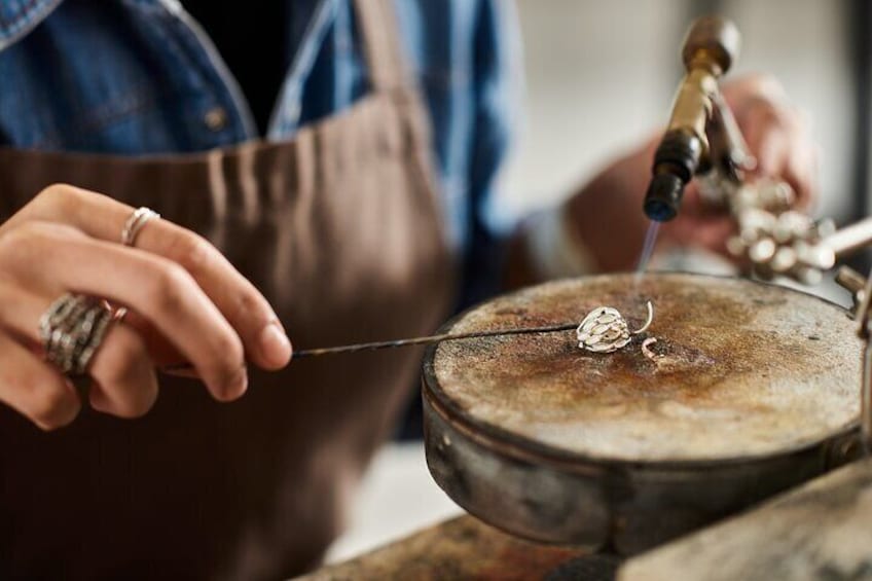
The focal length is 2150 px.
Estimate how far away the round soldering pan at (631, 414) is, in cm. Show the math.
Opposite edges: (422, 406), (861, 406)
True span ≈ 16.5 cm
Apparent span = 861 - 422 = 439 px
Depth = focal length · true span / apparent span = 2150 · 16.5 / 439 = 80.8 cm
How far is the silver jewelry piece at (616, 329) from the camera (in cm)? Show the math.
Opposite edges: (575, 330), (653, 320)
True span ≈ 3.1 cm
Apparent span = √((653 - 575)² + (330 - 320)²) = 79 px
Depth = focal length · true span / apparent span = 2150 · 3.1 / 79 = 84.4 cm
